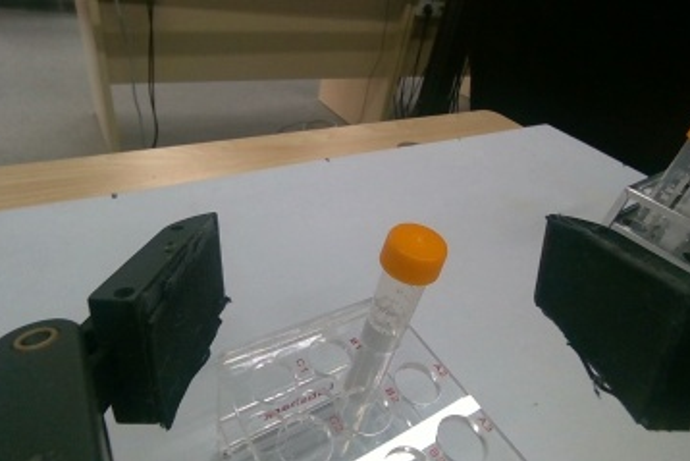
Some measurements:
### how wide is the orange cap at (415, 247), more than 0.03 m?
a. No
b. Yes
a

